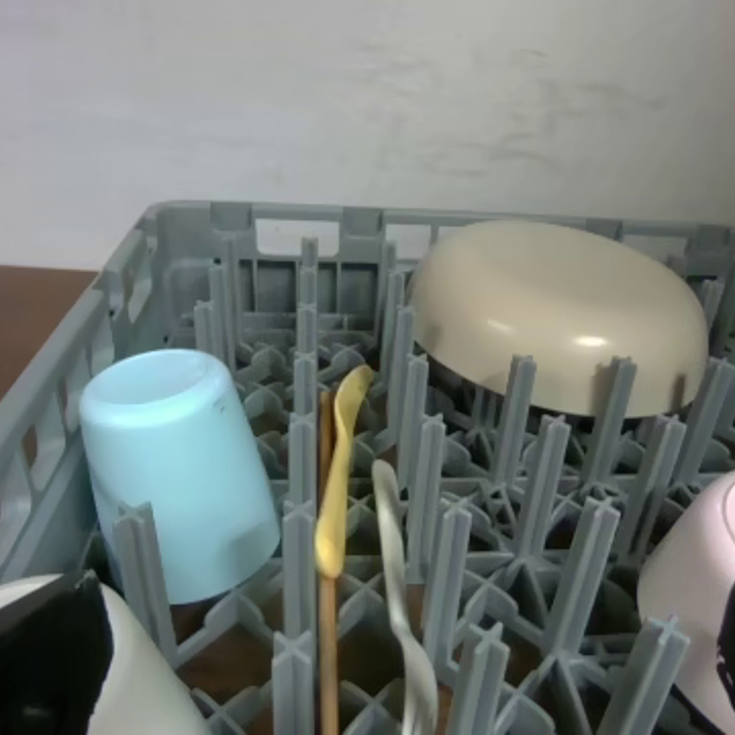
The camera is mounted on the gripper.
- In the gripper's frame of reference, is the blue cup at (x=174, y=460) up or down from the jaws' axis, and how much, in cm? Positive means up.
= -6.0
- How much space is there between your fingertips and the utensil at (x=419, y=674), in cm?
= 16.2
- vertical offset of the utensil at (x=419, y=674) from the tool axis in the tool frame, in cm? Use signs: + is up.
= -12.9
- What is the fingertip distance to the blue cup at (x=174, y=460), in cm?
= 17.0
